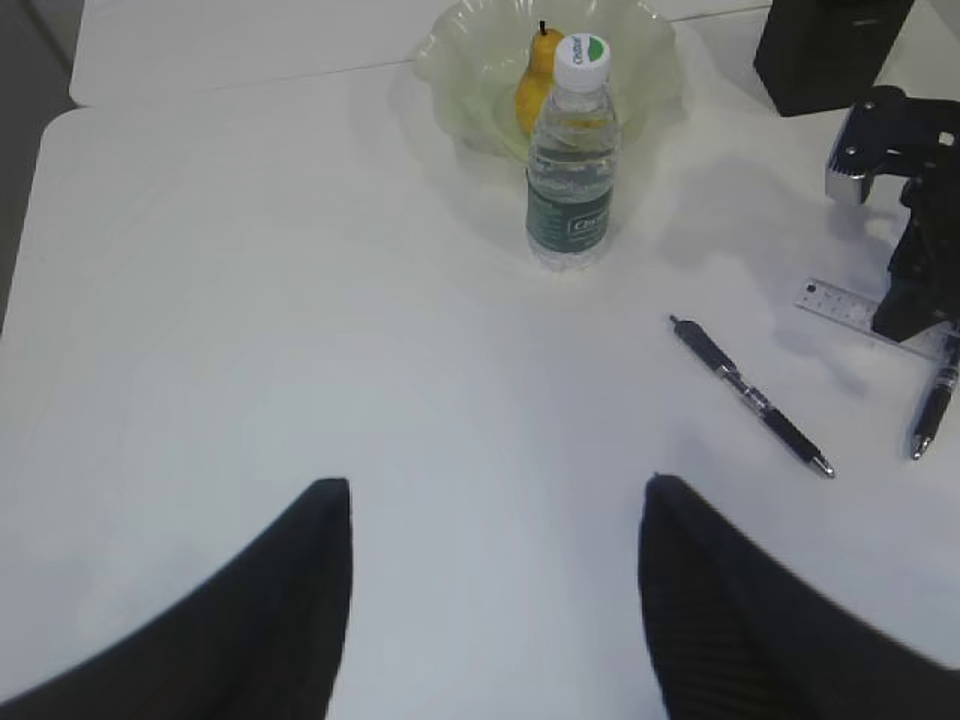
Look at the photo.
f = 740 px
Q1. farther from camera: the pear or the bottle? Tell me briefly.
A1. The pear.

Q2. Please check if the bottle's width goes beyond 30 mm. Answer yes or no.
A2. yes

